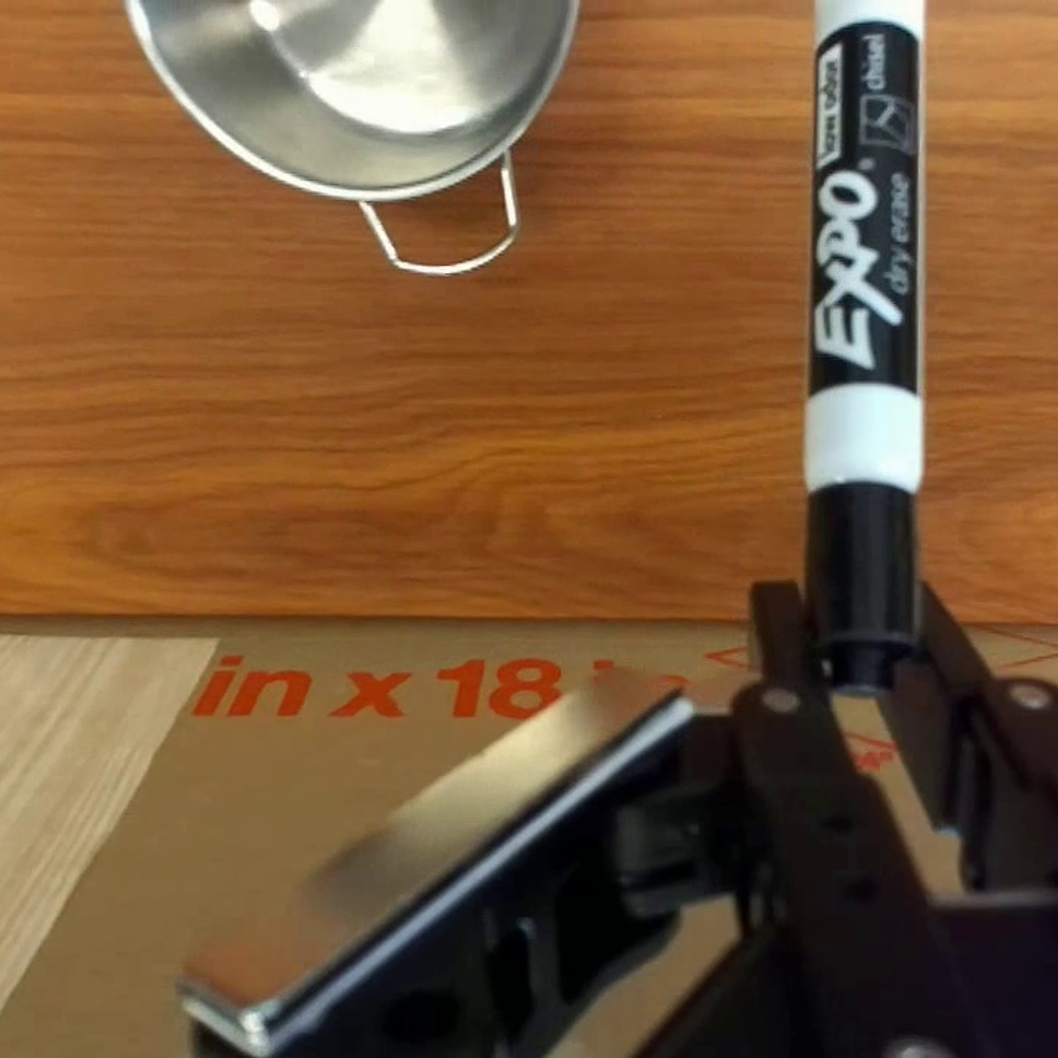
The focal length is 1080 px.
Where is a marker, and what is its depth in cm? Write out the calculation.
Position in the image: (854, 306)
Edge pixels: (810, 345), (921, 346)
Apparent size = √((921 − 810)² + (346 − 345)²) = 111 px
Physical size ≈ 1.7 cm
Distance from the camera = focal length × physical size ÷ apparent size = 1080 × 1.7 ÷ 111 = 16.5 cm
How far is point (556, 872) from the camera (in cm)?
10.9
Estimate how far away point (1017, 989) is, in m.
0.09
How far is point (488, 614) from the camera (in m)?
0.37
